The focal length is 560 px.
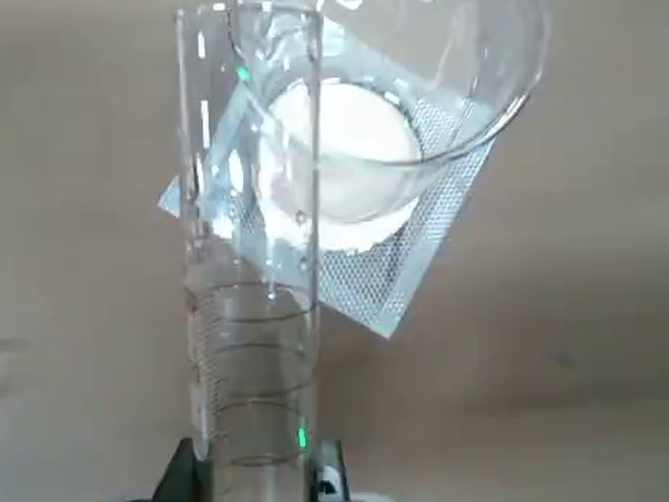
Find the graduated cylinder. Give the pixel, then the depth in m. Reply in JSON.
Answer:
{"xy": [253, 367], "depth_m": 0.119}

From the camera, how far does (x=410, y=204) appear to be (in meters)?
0.280

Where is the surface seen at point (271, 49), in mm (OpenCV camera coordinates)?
(-13, -40, 112)

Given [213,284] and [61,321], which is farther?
[61,321]

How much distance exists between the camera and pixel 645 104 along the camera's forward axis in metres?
0.441

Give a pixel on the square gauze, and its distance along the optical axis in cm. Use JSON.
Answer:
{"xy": [383, 272], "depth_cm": 27.5}

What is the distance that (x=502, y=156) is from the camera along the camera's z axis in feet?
1.397

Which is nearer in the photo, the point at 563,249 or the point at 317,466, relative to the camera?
the point at 317,466

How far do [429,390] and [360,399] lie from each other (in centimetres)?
5.0

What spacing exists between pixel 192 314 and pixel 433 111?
0.680 feet

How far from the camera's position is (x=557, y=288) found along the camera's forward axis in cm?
41.6

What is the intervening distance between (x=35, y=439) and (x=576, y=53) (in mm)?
485

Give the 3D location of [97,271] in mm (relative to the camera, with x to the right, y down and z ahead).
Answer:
(-169, 14, 386)

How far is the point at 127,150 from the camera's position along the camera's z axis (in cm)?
40.0

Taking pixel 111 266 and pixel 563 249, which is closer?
pixel 111 266

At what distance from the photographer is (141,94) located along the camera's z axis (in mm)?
407

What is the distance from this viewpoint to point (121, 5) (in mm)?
415

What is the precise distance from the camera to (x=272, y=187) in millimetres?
114

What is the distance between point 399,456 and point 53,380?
0.816ft
